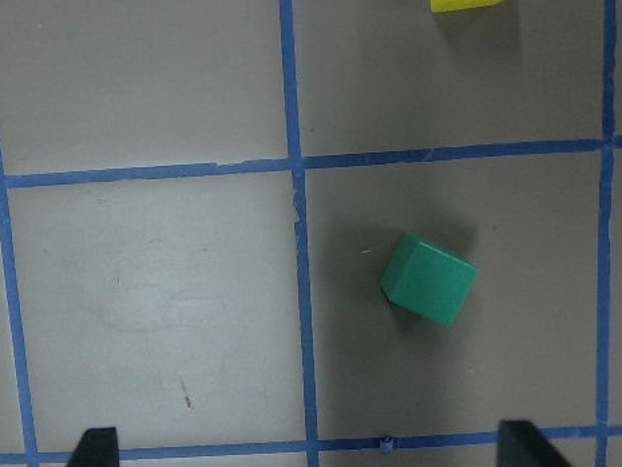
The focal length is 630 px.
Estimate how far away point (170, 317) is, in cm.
52.9
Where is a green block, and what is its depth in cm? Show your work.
Position in the image: (430, 280)
Endpoints: (388, 261), (466, 299)
Size in the image = √((466 - 388)² + (299 - 261)²) = 87 px
Actual size ≈ 6.6 cm
Distance from the camera = focal length · actual size / size in the image = 630 · 6.6 / 87 = 47.8 cm
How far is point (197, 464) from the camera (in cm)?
56.0
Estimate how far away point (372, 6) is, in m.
0.469
